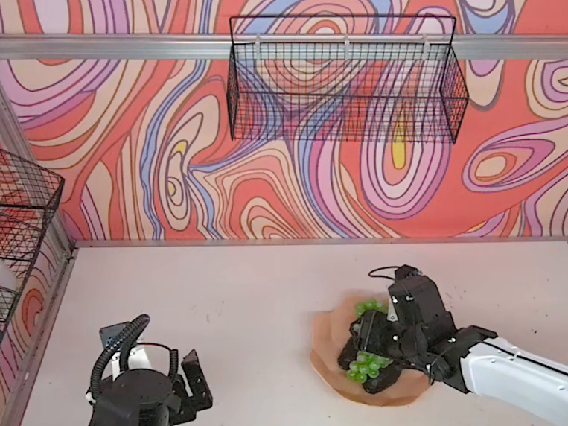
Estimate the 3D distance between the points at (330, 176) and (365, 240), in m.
0.196
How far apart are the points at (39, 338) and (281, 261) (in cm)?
53.4
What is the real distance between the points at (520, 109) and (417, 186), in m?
0.250
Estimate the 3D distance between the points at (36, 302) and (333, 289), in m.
0.630
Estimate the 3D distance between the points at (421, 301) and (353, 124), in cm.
49.1
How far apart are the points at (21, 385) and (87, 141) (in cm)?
49.1
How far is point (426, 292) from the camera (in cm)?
72.9
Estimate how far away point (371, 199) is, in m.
1.206
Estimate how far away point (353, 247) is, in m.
1.271
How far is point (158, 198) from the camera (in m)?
1.183
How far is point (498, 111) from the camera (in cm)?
104.7
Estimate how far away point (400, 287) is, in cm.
74.5
